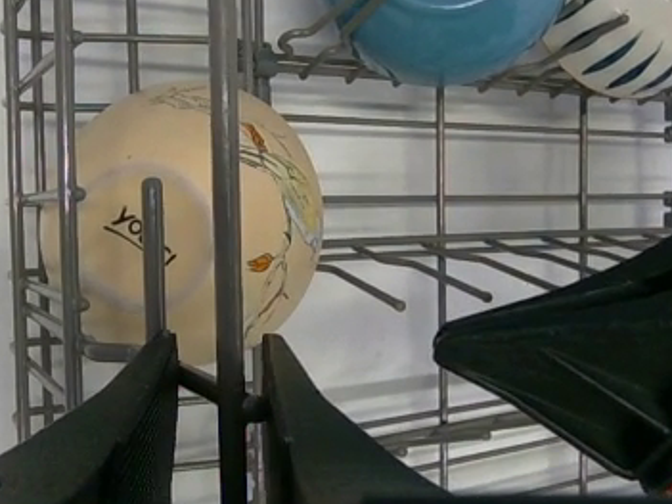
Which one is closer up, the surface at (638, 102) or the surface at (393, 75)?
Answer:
surface at (393, 75)
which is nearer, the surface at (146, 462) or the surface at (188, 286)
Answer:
surface at (146, 462)
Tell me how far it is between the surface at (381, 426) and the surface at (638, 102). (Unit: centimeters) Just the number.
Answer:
26.4
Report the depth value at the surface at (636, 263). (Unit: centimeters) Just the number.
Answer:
26.9
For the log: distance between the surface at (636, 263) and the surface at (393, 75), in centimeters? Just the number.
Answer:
13.9
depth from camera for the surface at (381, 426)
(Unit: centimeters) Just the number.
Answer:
41.8
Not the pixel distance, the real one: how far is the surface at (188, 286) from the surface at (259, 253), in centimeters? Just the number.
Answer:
2.7
